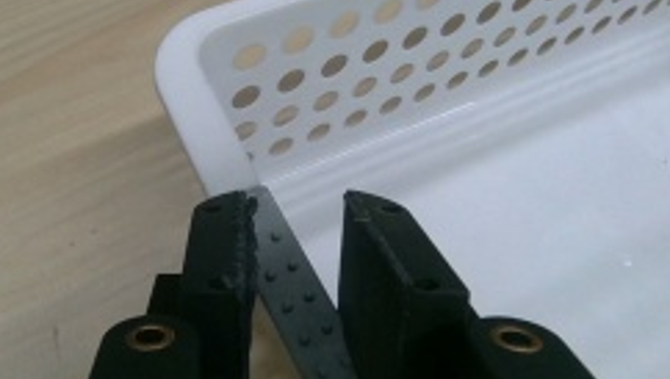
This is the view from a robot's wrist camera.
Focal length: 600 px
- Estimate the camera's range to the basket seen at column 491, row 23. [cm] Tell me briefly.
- The depth is 21.0 cm.
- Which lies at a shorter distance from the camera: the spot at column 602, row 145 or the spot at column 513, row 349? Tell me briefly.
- The spot at column 513, row 349 is closer.
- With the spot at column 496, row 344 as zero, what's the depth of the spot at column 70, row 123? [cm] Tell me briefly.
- It's 12.9 cm deeper.
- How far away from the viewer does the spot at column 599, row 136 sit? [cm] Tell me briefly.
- It's 24.1 cm away.
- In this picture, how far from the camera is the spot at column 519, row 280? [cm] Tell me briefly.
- The depth is 20.5 cm.
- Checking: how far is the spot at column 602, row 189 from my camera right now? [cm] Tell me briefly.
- 22.9 cm.
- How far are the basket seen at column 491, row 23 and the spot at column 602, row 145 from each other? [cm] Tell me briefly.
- That's roughly 6.7 cm.
